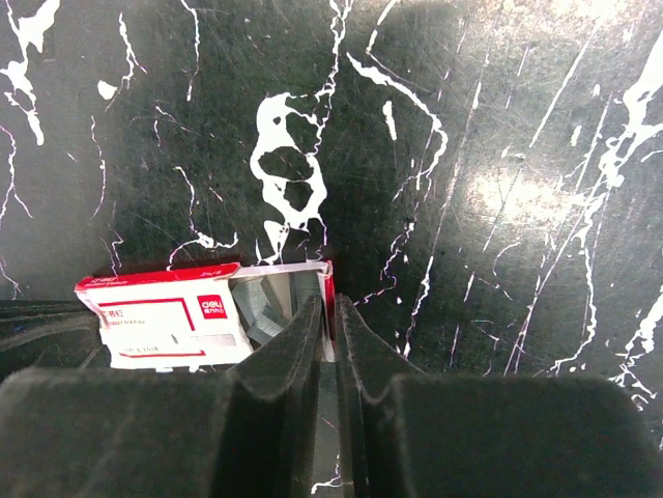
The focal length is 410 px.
Prompt: At what distance from the camera does the staples at (x=264, y=305) appear? I need it in inches. No need to be exact.
Response: 6

Prompt: Could you figure out which of the surface at (x=227, y=244) and the black marbled tabletop at (x=466, y=156) is farther away?
Response: surface at (x=227, y=244)

Prompt: How far back from the lens is the surface at (x=344, y=154)? I need it in inches. No need to be exact.
Response: 5

Prompt: Determine the distance from the black marbled tabletop at (x=466, y=156) to the surface at (x=142, y=224). I need it in inches. No need to be exact.
Response: 5

Prompt: Next: the surface at (x=458, y=134) or the surface at (x=415, y=266), which is closer to the camera?
Response: surface at (x=458, y=134)

Prompt: Which is the more faraway one, the surface at (x=209, y=399) or the surface at (x=522, y=316)?
Response: surface at (x=522, y=316)

Prompt: The staples at (x=264, y=305) and the surface at (x=522, y=316): distance? I need it in inches. No need to be exact.
Response: 4

Prompt: Looking at this photo, what's the depth of the surface at (x=142, y=224)? I need it in inches. No need to be exact.
Response: 6

